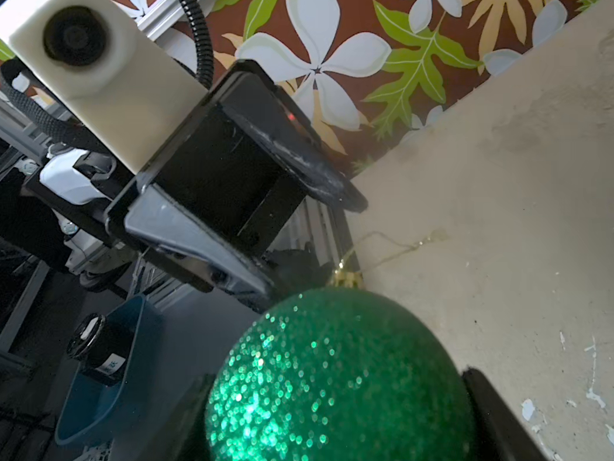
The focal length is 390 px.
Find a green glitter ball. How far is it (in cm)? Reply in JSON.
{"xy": [340, 420], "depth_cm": 6.5}
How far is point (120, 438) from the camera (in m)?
0.674
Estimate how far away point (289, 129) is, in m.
0.161
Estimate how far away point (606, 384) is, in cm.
35.5
